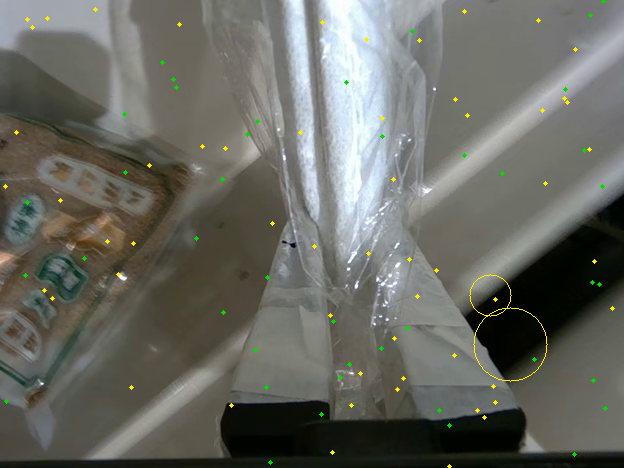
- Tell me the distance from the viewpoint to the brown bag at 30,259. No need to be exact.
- approx. 293 mm
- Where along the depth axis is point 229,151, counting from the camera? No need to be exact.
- approx. 362 mm
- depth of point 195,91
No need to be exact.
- approx. 326 mm
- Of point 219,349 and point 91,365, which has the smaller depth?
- point 219,349
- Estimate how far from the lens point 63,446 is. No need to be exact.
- approx. 279 mm
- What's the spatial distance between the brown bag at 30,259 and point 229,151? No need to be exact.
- approx. 170 mm
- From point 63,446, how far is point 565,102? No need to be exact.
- approx. 384 mm
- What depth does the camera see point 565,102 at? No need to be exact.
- approx. 248 mm
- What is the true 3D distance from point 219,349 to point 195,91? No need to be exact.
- approx. 196 mm
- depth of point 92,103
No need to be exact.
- approx. 301 mm
